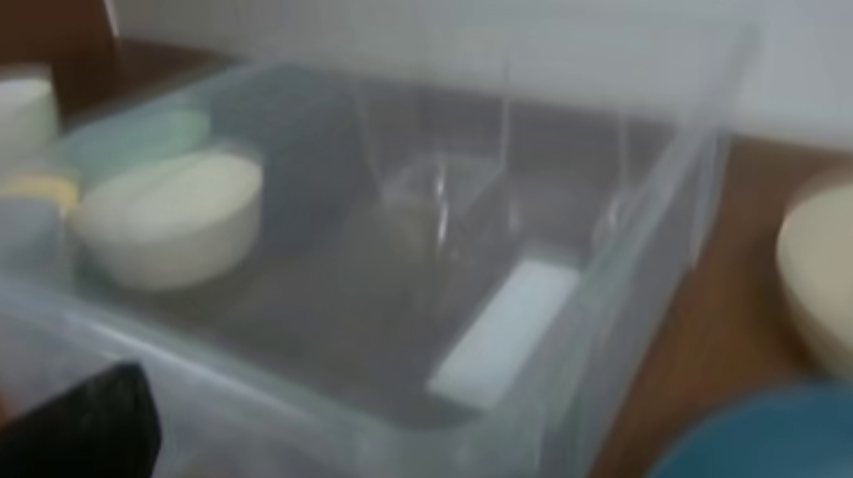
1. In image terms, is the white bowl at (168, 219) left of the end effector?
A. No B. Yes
B.
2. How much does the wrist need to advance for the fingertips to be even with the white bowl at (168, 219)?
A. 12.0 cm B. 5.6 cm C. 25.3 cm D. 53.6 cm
C.
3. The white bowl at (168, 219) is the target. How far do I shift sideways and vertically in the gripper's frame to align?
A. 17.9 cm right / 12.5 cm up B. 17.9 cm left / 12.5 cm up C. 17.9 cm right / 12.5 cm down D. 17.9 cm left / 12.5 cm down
D.
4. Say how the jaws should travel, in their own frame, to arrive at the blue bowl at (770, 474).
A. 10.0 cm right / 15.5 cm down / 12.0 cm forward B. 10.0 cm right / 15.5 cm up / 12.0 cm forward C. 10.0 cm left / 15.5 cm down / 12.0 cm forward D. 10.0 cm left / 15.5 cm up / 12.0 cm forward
A.
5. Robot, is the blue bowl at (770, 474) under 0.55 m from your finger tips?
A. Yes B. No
A.
